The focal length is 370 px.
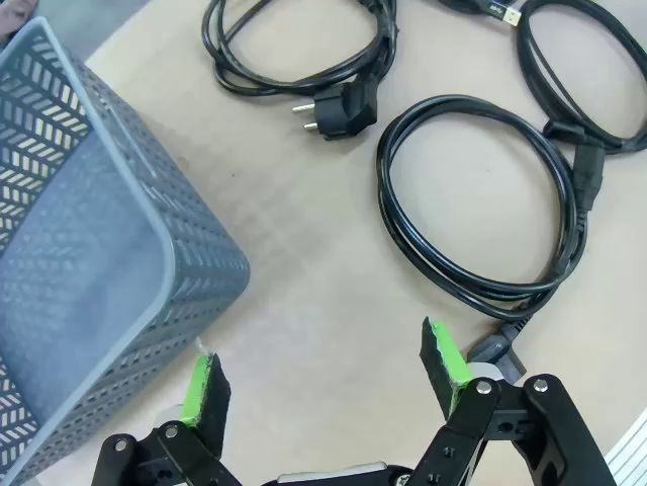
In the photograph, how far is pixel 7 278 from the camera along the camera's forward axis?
10.64 inches

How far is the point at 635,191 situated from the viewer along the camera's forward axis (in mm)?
223

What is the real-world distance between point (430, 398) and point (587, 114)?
255 mm

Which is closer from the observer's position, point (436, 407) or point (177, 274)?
point (177, 274)

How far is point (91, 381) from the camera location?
12.2cm

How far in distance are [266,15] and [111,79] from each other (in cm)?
15.4

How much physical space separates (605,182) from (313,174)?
0.755 ft

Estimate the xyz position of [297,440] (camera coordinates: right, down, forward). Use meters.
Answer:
(-0.019, 0.136, 0.236)

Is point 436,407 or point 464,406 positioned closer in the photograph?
point 464,406

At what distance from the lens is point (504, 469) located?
0.717 feet

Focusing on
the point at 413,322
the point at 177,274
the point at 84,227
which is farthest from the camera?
the point at 84,227

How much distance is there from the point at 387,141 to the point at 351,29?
0.107 meters

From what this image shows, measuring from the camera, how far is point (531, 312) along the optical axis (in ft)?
0.703

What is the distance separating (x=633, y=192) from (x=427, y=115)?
19.0cm

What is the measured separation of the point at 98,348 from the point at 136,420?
6.6cm

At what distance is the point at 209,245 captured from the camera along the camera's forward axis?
0.602ft

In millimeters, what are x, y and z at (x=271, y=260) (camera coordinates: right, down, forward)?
(-36, 8, 248)

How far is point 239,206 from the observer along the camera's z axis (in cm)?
25.3

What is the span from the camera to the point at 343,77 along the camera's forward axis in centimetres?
23.9

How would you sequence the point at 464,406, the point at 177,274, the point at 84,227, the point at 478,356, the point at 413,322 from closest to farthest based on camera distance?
the point at 464,406 → the point at 177,274 → the point at 478,356 → the point at 413,322 → the point at 84,227

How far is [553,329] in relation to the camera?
0.735 feet

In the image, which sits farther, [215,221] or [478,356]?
[215,221]

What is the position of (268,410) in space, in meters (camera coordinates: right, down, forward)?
(-0.039, 0.114, 0.240)
